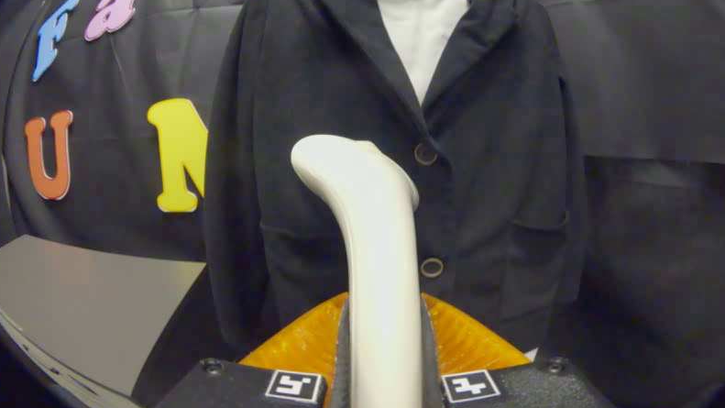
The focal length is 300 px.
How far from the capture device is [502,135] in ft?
0.895

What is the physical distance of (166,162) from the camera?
0.617m

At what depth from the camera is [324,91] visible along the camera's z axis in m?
0.259

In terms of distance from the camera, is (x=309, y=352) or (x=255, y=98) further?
(x=255, y=98)

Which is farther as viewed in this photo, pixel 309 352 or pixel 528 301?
pixel 528 301

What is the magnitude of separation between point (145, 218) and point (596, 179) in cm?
106.8

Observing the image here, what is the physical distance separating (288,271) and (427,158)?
0.188 m

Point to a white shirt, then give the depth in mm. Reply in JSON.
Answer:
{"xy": [423, 37], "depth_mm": 262}

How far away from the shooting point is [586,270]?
48.0cm

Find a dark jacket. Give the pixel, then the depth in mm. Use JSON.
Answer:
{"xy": [346, 119], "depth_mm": 264}

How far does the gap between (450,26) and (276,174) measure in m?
0.263

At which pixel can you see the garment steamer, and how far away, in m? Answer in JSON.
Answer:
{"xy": [375, 284], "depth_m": 0.118}

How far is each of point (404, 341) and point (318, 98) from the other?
244 mm

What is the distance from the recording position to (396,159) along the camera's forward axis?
0.881 ft

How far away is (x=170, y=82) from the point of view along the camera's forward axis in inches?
21.56

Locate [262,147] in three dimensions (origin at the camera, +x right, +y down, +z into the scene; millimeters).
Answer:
(-100, -62, 275)

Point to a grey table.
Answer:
(89, 303)

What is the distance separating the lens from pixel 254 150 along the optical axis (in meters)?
0.281

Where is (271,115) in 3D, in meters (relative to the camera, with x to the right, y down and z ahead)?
(-0.091, -0.098, 0.270)

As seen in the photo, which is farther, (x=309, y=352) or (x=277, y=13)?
(x=277, y=13)

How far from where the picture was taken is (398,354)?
9.5 cm
